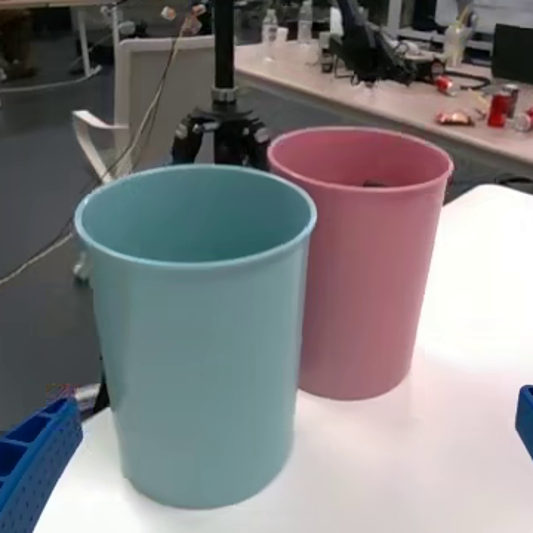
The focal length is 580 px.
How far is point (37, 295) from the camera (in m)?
2.186
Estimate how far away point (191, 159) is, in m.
0.982
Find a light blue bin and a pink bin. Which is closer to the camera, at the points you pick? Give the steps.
Light blue bin: at (203, 330), depth ≈ 36.0 cm
Pink bin: at (364, 271), depth ≈ 48.6 cm
Depths: 36.0 < 48.6
Closer to the camera: light blue bin
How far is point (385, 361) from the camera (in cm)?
54.9
